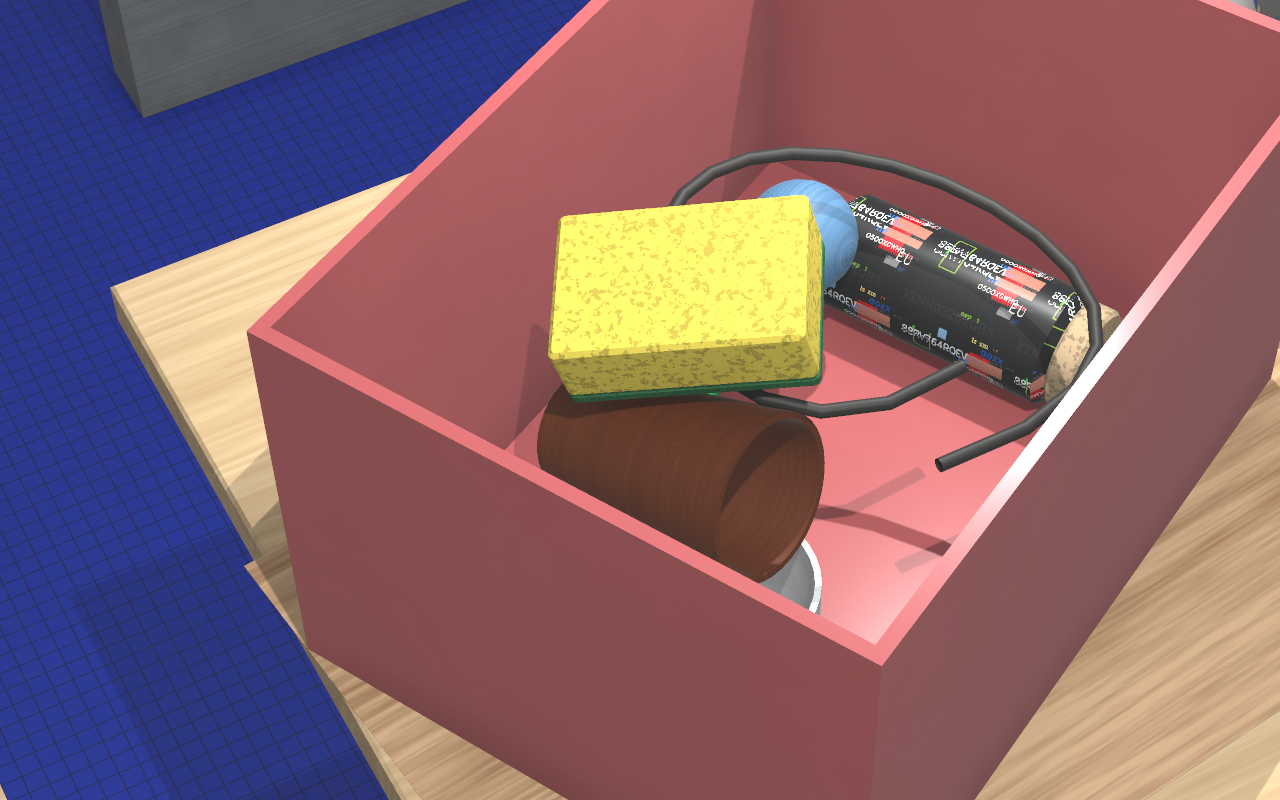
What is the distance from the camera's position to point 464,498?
3.528ft

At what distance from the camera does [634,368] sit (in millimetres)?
1123

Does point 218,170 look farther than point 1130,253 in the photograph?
Yes

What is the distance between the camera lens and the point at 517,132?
1200 mm

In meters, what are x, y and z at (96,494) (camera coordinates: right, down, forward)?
(-0.478, 0.083, 2.363)

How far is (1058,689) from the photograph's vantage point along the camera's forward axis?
4.045 feet

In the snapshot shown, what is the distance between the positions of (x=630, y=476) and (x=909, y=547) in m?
0.20

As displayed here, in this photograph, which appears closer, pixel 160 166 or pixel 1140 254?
pixel 1140 254

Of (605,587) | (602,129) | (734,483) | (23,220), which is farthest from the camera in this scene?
(23,220)

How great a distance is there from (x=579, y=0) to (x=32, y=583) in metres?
0.88

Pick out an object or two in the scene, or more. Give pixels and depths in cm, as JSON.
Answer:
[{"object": "jar", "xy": [964, 302], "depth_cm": 131.6}, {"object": "sponge", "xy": [688, 300], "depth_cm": 111.5}]

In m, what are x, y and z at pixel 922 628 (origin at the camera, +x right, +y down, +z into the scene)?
(0.105, 0.085, 1.001)

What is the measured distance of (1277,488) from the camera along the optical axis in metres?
1.31

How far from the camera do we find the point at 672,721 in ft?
3.59

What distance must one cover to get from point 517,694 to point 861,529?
217 millimetres

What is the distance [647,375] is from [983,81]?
298 millimetres

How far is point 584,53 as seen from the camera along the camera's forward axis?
1.22m

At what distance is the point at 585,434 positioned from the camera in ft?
3.82
